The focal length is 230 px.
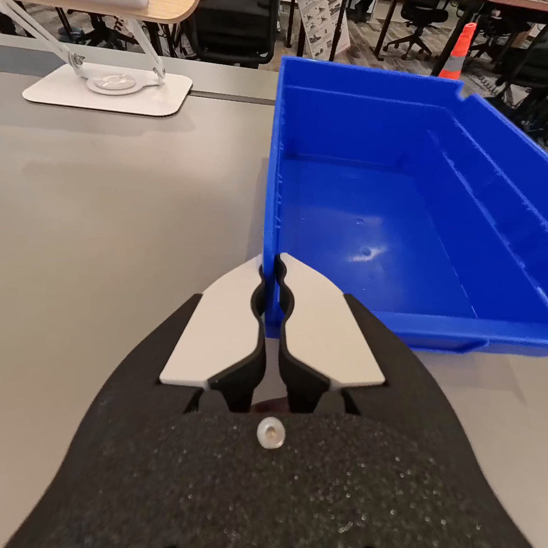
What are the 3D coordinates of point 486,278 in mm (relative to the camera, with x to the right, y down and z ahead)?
(189, 4, 204)

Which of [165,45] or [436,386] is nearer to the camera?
[436,386]

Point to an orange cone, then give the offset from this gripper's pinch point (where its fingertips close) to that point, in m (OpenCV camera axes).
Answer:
[458,50], offset (0.936, -1.124, 1.024)

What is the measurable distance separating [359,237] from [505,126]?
0.155 meters

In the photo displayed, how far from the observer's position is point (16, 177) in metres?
0.252

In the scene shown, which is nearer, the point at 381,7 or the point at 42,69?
the point at 42,69

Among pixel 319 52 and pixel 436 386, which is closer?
pixel 436 386

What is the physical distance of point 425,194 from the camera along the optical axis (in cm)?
29.4

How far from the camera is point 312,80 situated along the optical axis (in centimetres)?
27.0

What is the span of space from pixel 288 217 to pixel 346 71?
0.584 ft

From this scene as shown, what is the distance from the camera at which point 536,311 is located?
16.6cm

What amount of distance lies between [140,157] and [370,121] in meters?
0.299

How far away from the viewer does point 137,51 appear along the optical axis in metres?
2.288

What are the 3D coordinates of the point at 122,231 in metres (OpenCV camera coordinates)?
(-0.149, -0.042, 0.227)

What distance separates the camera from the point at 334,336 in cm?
7.6

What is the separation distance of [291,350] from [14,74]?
645 mm

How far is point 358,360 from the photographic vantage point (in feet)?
0.226

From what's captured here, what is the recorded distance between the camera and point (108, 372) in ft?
0.519
